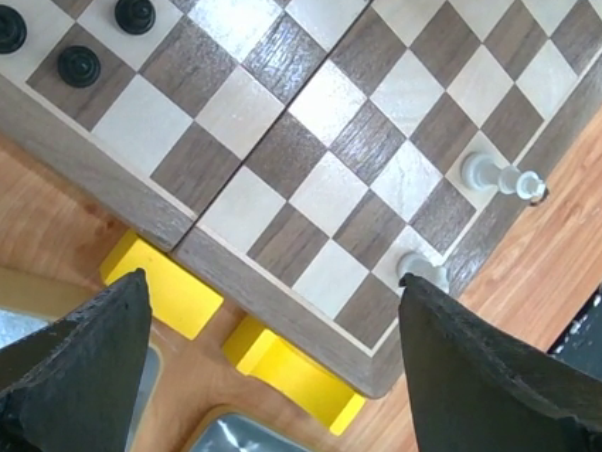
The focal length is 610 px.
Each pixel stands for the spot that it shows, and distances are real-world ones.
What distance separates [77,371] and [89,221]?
0.636 feet

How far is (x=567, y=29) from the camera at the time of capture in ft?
1.059

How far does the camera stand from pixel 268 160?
0.274 metres

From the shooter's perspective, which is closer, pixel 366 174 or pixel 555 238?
pixel 366 174

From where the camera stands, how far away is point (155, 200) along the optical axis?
0.258 m

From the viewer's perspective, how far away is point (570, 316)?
40.7cm

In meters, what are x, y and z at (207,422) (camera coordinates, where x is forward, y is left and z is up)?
(0.313, 0.048, -0.100)

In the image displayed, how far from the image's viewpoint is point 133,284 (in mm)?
132

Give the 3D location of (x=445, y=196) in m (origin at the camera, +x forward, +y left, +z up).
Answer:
(0.316, -0.074, 0.015)

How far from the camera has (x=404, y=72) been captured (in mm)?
291

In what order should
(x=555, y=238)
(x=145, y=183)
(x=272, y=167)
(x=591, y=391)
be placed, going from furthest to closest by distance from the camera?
1. (x=555, y=238)
2. (x=272, y=167)
3. (x=145, y=183)
4. (x=591, y=391)

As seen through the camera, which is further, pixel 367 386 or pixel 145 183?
pixel 367 386

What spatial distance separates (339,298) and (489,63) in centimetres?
14.0

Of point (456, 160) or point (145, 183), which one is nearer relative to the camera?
point (145, 183)

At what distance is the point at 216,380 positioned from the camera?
317 mm

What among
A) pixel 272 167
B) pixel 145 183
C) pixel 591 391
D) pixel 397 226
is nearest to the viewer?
pixel 591 391

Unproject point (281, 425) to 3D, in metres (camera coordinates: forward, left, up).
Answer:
(0.339, 0.011, -0.110)

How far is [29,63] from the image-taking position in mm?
228

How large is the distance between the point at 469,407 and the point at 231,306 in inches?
8.76

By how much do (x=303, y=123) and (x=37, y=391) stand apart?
0.697 feet

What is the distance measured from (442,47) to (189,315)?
17.5 cm

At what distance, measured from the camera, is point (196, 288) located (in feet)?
0.904

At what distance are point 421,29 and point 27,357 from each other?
0.249 m
